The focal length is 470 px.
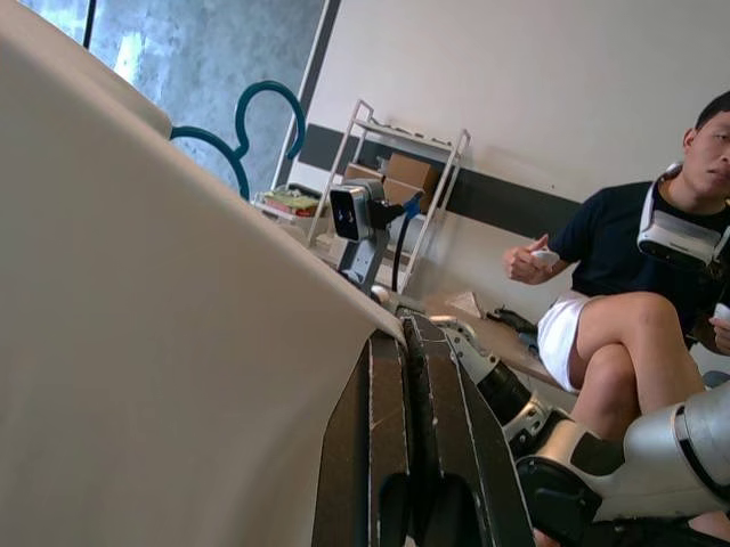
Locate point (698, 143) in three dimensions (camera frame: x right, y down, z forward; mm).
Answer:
(693, -265, 972)

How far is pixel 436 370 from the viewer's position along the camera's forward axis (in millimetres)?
80

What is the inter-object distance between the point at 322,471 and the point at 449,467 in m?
0.019

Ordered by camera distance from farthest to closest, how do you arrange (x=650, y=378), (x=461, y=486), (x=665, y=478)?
(x=650, y=378), (x=665, y=478), (x=461, y=486)

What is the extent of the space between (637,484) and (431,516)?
30.9cm

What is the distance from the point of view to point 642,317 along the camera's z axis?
93.0 centimetres

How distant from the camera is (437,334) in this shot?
0.306 ft

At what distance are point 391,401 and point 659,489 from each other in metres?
0.307

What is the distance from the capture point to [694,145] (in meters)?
0.978

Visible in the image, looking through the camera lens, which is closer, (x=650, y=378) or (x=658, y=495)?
(x=658, y=495)

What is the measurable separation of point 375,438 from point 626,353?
3.338 feet

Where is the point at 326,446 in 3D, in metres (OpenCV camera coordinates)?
(-0.007, 0.027, 0.071)

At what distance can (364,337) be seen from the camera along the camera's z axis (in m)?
0.095

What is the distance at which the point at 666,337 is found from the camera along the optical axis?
91.2 cm

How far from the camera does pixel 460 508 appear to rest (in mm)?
63

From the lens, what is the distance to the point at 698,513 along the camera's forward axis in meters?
0.285

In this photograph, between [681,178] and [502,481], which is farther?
[681,178]
